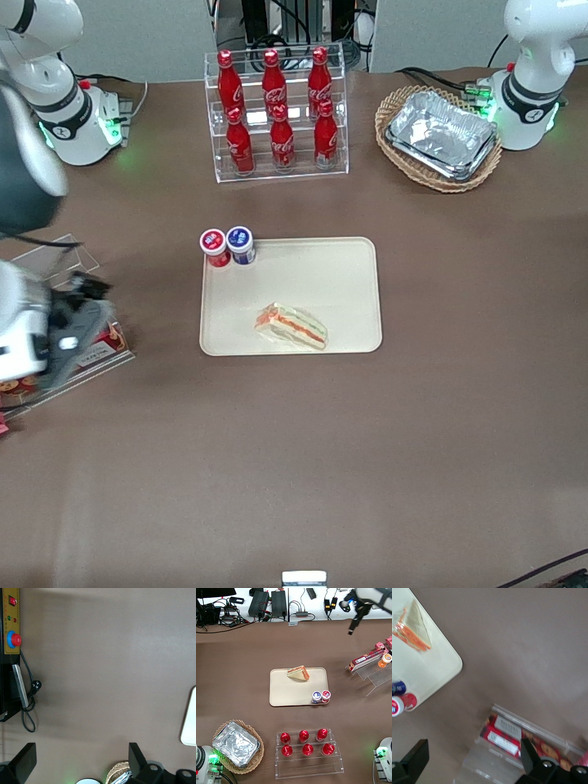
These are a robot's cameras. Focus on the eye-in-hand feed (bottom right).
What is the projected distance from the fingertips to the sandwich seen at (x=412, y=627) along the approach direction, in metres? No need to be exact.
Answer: Looks like 0.27 metres.
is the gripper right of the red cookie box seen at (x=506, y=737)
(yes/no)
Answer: No
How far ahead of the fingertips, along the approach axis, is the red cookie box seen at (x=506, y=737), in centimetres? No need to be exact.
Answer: Still 20 centimetres.
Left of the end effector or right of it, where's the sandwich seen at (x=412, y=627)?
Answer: Easy: left.
